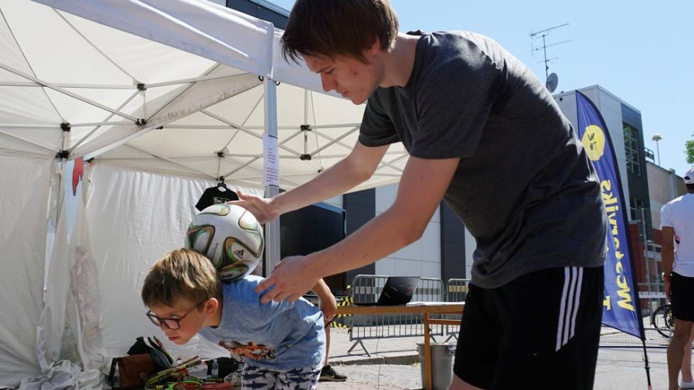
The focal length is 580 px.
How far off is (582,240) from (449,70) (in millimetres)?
610

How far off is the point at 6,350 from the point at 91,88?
121 inches

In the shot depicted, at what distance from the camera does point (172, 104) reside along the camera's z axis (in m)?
6.37

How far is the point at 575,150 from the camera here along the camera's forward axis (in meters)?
1.73

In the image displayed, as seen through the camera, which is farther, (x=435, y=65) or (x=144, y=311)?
(x=144, y=311)

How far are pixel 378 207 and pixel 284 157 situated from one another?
8.80 metres

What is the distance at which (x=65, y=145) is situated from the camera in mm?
7312

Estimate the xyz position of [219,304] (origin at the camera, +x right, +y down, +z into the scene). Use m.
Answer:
(-0.50, 0.43, 2.31)

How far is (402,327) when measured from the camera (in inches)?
597

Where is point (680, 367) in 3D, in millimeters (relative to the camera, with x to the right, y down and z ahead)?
(2952, 1531, 5172)

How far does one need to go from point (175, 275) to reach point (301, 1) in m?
1.12

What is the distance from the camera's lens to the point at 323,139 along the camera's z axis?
29.5 feet

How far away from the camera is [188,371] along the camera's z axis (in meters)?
6.66

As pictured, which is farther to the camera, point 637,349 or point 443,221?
point 443,221

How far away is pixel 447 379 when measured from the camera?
20.1ft

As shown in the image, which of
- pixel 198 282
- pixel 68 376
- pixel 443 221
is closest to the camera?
pixel 198 282

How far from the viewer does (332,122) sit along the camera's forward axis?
27.3ft

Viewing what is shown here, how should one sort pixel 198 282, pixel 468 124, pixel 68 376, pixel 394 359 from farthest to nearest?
1. pixel 394 359
2. pixel 68 376
3. pixel 198 282
4. pixel 468 124

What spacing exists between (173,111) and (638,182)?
30.3 metres

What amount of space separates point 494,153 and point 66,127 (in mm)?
6832

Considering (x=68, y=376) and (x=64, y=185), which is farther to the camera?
(x=64, y=185)

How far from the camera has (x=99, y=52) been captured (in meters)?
6.42

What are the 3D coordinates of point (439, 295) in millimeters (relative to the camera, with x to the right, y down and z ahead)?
(2375, 2584, 15000)
